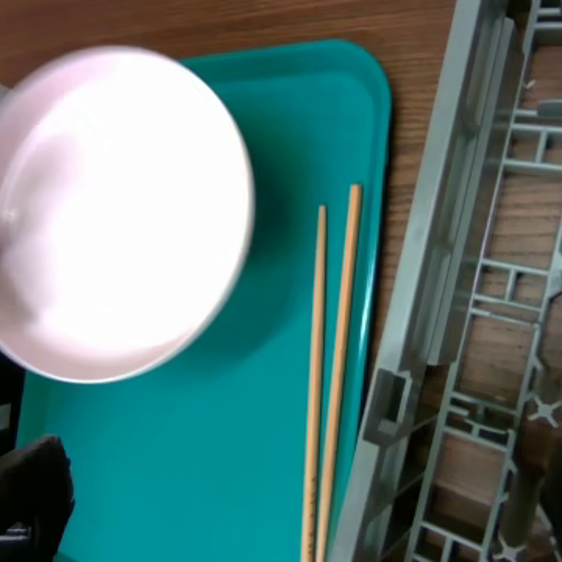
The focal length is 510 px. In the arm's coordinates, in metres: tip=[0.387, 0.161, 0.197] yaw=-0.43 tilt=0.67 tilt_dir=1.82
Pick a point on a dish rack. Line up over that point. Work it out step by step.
Dish rack: at (506, 135)
Spot straight below the gripper: (473, 369)
Offset right in the image ≈ 0.020 m
Offset up in the image ≈ 0.121 m
Image right, in the arm's axes = (cos(yaw), sin(yaw)) = (cos(-0.43), sin(-0.43)) = (0.909, -0.417)
Image up, in the arm's axes = (-sin(yaw), cos(yaw)) = (0.417, 0.909)
Move = offset right × image right + offset up × image up = 0.020 × (0.909, -0.417) + 0.121 × (0.417, 0.909) = (0.069, 0.102) m
Goal = tip + move = (0.387, 0.161) + (0.069, 0.102) = (0.456, 0.263) m
Distance to move = √(0.069² + 0.102²) = 0.123 m
Lined up to begin with (within 0.02 m)? 0.123 ≥ 0.02, so no
